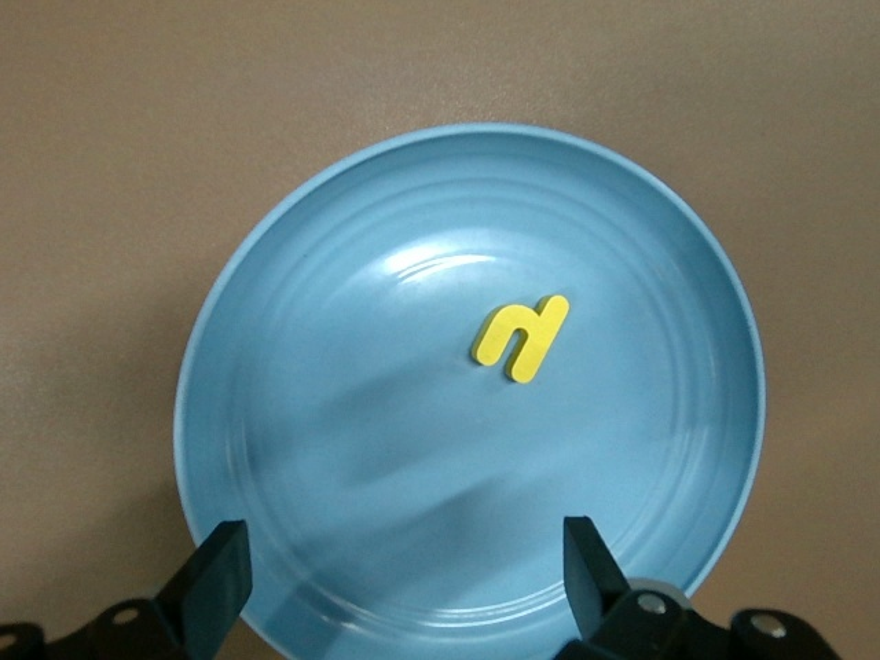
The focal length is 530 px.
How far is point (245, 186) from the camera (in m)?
0.174
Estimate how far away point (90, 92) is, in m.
0.163
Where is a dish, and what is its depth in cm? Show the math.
Location: (343, 413)
Edges: (178, 392), (763, 392)
Apparent size = 763 − 178 = 585 px
Actual size ≈ 19.4 cm
Distance from the camera = focal length × actual size / apparent size = 530 × 19.4 / 585 = 17.6 cm
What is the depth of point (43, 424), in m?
0.173
